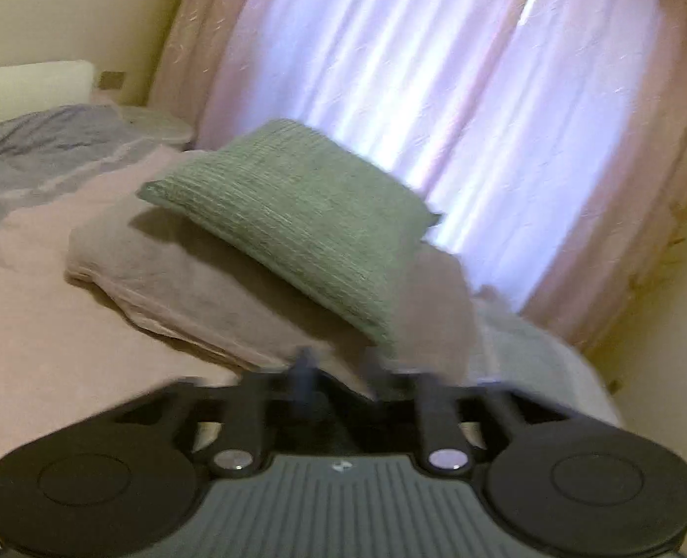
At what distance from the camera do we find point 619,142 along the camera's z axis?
1.135 metres

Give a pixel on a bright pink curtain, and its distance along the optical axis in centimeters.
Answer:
(450,102), 130.6 centimeters

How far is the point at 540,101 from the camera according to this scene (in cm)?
119.2

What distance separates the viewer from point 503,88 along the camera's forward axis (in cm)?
121.9

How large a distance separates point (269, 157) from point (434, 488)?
56.0cm

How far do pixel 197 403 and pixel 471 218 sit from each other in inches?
61.74

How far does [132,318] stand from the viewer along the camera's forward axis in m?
0.494

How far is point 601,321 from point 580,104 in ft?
3.499

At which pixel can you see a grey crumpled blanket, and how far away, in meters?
(46, 151), 0.666 meters

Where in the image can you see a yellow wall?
(671,348)

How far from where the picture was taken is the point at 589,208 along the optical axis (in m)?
1.316

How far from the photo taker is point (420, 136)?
55.07 inches

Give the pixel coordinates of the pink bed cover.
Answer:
(31, 348)

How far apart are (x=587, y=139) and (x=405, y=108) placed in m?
0.802

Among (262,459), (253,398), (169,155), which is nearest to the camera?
(262,459)

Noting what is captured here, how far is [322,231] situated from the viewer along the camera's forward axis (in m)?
0.507

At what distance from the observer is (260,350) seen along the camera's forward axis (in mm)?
519

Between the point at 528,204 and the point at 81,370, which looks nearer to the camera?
the point at 81,370

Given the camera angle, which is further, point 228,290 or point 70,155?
point 70,155

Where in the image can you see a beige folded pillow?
(194,294)

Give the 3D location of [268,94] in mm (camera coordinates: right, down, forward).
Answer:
(-310, -762, 1340)

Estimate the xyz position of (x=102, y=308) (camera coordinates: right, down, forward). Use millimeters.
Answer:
(-390, 51, 493)

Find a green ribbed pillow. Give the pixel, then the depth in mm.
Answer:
[297,230], 490 mm
